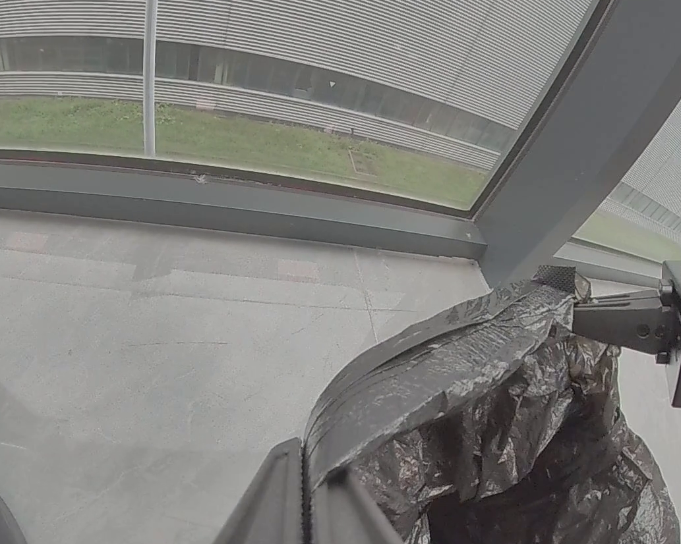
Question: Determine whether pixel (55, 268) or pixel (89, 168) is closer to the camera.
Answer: pixel (55, 268)

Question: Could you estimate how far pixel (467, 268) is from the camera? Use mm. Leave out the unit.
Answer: 638

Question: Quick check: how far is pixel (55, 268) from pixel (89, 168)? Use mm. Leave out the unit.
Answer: 171

